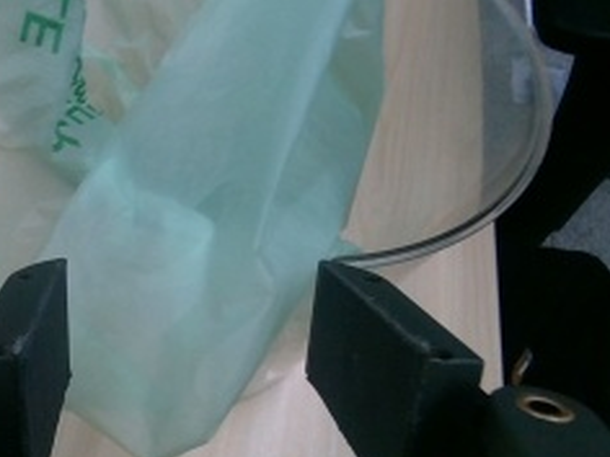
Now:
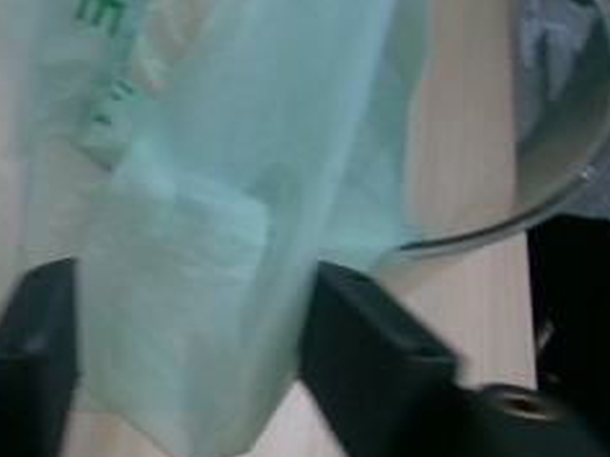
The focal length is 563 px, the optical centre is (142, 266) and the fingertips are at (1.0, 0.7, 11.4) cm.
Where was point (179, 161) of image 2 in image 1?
[137, 180]
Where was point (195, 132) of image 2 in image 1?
[152, 154]
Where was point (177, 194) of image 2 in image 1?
[134, 209]
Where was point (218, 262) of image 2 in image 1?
[170, 271]
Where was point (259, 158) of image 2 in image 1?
[210, 178]
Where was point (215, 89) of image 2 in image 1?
[174, 116]
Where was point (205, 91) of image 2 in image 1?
[165, 118]
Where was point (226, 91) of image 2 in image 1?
[183, 118]
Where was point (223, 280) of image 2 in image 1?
[174, 288]
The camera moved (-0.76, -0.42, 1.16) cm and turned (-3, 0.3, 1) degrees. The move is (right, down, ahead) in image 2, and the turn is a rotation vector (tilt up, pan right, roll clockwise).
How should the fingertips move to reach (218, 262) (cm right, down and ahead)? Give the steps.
Match in image 1: (170, 271)
Lens distortion: small
With the camera's turn undone = (170, 271) rotated by (3, -0.3, -1) degrees = (167, 241)
Shift in x = 167 − 218 = -51 px
Pixels from centre = 167 − 142 = 25 px
Depth = (focal length × move right − pixels from centre × move ahead) ÷ shift = (563 × (-0.76) − 25 × 1.16) ÷ (-51) = (-427.88 − 29) ÷ (-51) = -456.88 ÷ (-51) = 9.0 cm
Right of the camera = (x − centre x) × depth ÷ focal length = (218 − 142) × 9.0 ÷ 563 = 1.2 cm
Down from the camera = (y − centre y) × depth ÷ focal length = (262 − 266) × 9.0 ÷ 563 = -0.1 cm
From the fingertips = (right, down, depth) − fingertips = (1.2, -0.1, 9.0) − (1.0, 0.7, 11.4) = (0.2, -0.8, -2.4) cm
Would the fingertips close on that exact spot? maybe
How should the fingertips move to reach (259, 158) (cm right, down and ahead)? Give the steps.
Match in image 1: (210, 178)
Lens distortion: small
With the camera's turn undone = (210, 178) rotated by (3, -0.3, -1) degrees = (206, 146)
Shift in x = 206 − 259 = -53 px
Pixels from centre = 206 − 142 = 64 px
Depth = (focal length × move right − pixels from centre × move ahead) ÷ shift = (563 × (-0.76) − 64 × 1.16) ÷ (-53) = (-427.88 − 74.24) ÷ (-53) = -502.12 ÷ (-53) = 9.5 cm
Right of the camera = (x − centre x) × depth ÷ focal length = (259 − 142) × 9.5 ÷ 563 = 2.0 cm
Down from the camera = (y − centre y) × depth ÷ focal length = (158 − 266) × 9.5 ÷ 563 = -1.8 cm
From the fingertips = (right, down, depth) − fingertips = (2.0, -1.8, 9.5) − (1.0, 0.7, 11.4) = (1.0, -2.5, -1.9) cm
Would the fingertips close on that exact spot? no
